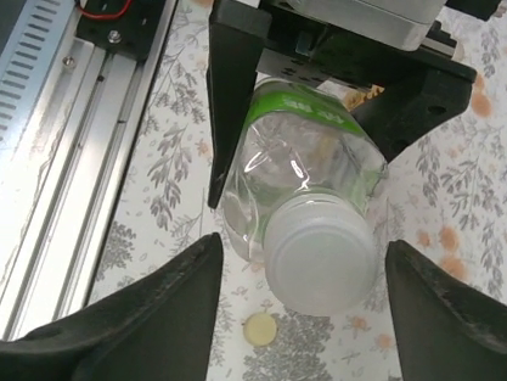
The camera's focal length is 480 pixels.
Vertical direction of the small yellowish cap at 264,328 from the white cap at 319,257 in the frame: down
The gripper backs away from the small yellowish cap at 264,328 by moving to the right.
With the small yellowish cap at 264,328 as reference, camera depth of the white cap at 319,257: closer.
